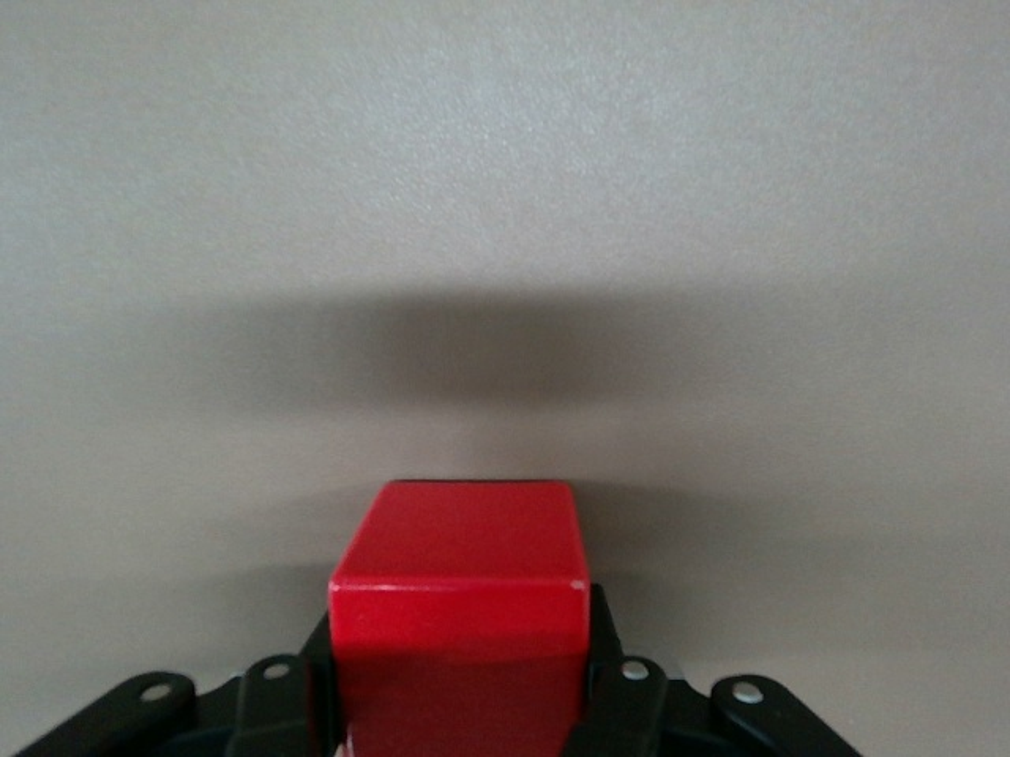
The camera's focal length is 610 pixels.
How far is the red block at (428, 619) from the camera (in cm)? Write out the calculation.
Physical size ≈ 5.0 cm
Edge pixels: (330, 619), (587, 619)
Size in pixels = 587 − 330 = 257 px
Depth = focal length × physical size ÷ size in pixels = 610 × 5.0 ÷ 257 = 11.9 cm
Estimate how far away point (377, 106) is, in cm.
13.9
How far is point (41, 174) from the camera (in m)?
0.14
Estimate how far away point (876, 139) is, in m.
0.14
